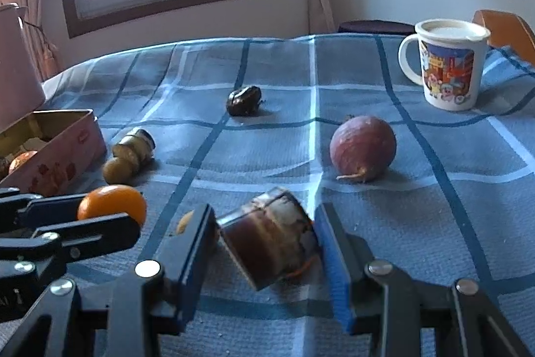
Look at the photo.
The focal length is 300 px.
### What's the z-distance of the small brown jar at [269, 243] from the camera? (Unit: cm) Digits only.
10.1

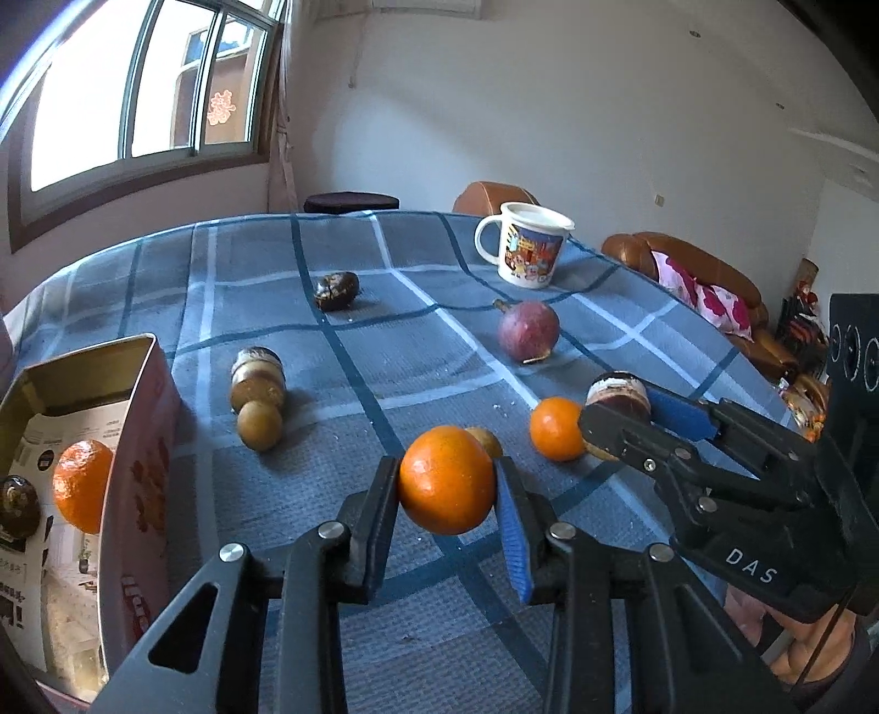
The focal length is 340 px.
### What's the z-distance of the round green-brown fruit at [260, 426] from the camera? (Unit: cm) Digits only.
15.1

